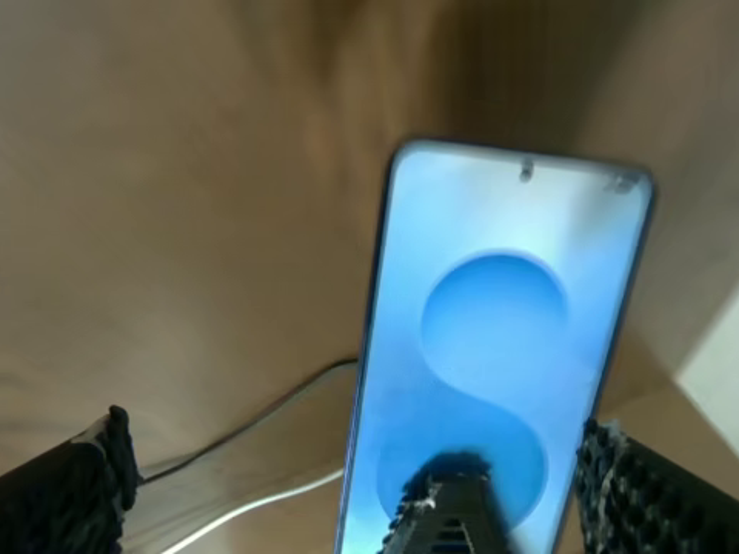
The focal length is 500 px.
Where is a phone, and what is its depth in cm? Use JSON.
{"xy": [514, 225], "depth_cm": 13.5}
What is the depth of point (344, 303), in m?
0.29
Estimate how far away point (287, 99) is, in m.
0.18
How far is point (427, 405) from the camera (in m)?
0.15
